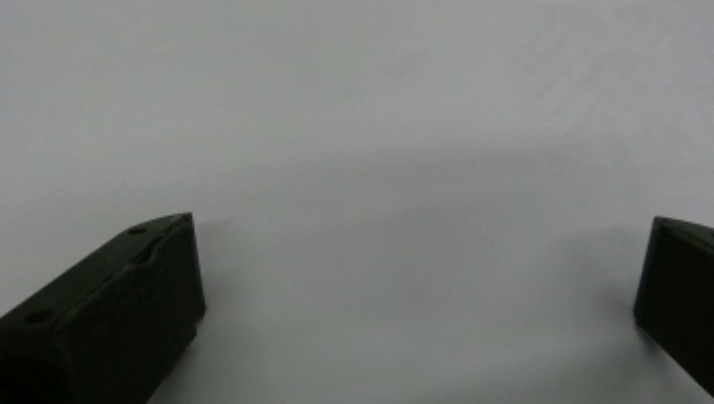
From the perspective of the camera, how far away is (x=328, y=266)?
0.387 ft

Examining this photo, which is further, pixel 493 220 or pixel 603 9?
pixel 603 9

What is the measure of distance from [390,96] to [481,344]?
7.8 centimetres

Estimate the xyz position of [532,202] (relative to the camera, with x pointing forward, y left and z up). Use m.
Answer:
(0.124, -0.049, 0.000)

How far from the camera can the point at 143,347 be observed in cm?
7.3

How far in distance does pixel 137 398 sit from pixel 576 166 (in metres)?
0.121

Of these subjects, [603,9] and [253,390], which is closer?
[253,390]

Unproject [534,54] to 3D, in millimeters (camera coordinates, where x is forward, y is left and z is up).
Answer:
(146, -59, 49)

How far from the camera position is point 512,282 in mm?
114

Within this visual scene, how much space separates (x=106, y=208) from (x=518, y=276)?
11.3 centimetres

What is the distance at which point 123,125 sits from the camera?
0.139 metres

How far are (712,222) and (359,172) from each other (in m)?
0.100

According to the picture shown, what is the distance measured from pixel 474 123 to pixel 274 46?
2.79 inches

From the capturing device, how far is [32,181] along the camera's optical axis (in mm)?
131

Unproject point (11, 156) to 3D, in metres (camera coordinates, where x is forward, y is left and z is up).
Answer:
(0.135, 0.101, 0.013)

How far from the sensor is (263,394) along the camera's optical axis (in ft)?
0.345

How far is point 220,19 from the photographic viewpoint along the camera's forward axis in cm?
15.7

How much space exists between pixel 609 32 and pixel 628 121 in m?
0.037

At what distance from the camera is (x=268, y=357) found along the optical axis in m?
0.109

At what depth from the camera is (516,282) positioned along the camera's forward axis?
0.374ft
